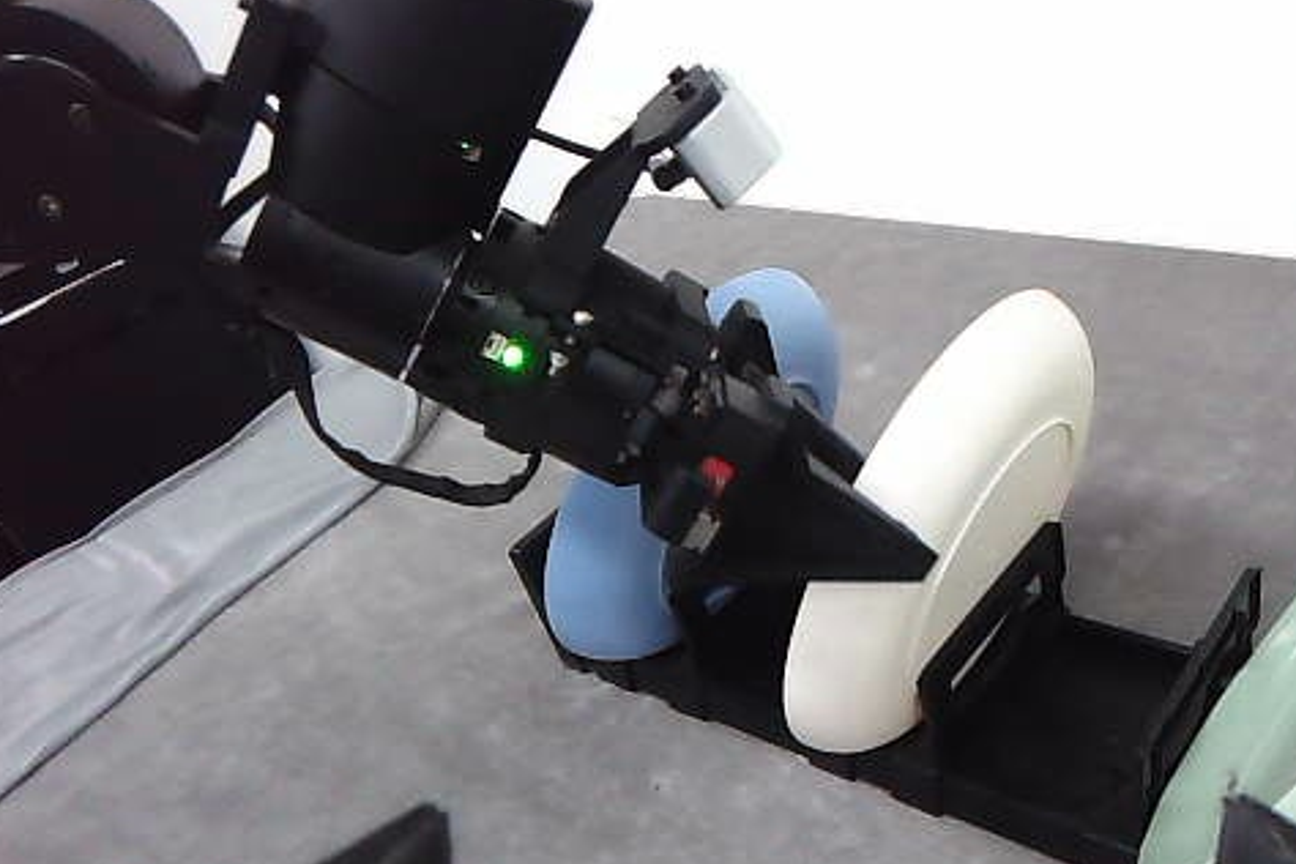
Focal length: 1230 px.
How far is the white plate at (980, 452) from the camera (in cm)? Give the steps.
Real size ≈ 19.0 cm
Opposite edges: (793, 732), (1077, 317)
Apparent size = √((1077 - 793)² + (732 - 317)²) = 503 px
Depth = focal length × real size / apparent size = 1230 × 19.0 / 503 = 46.5 cm
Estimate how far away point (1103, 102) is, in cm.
82.1
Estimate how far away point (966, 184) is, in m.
0.93
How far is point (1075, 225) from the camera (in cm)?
89.2
